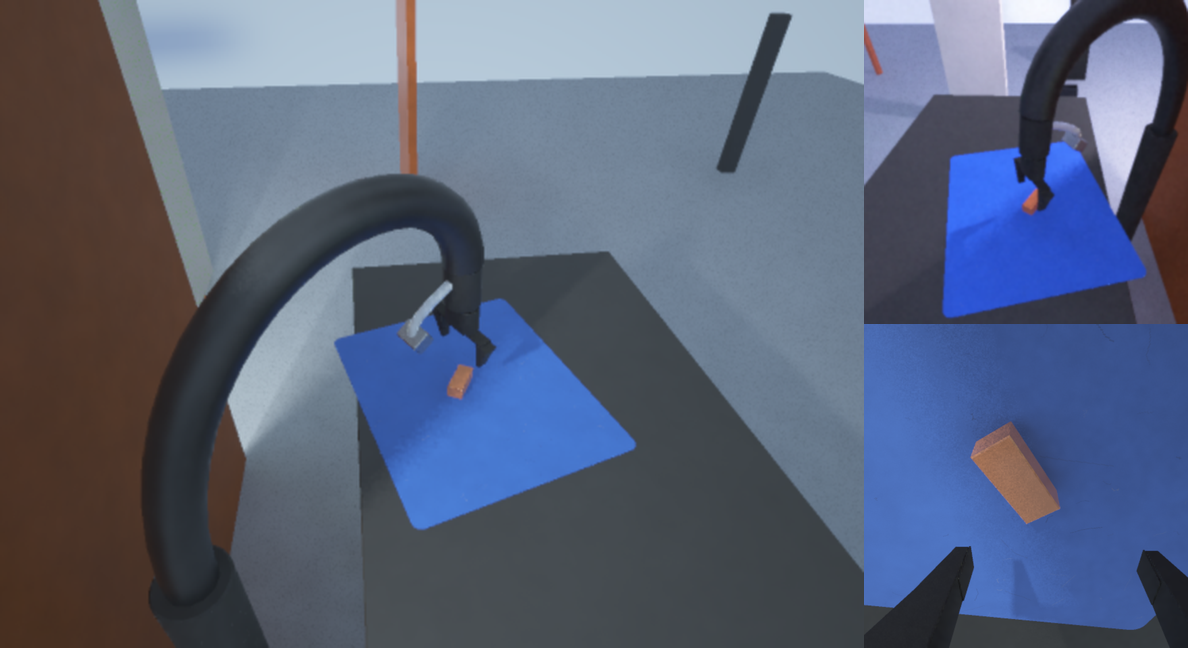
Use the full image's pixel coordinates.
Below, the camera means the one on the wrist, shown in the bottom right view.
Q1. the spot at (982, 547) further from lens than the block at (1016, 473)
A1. yes

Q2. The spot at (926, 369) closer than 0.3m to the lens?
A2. yes

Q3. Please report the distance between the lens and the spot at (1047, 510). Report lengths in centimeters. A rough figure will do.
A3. About 15cm from the camera.

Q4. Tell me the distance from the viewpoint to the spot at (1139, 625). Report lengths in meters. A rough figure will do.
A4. About 0.28m.

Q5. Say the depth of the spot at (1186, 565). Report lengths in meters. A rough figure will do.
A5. 0.22m, roughly.

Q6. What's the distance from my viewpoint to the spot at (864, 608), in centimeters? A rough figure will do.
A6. I'd say 25cm.

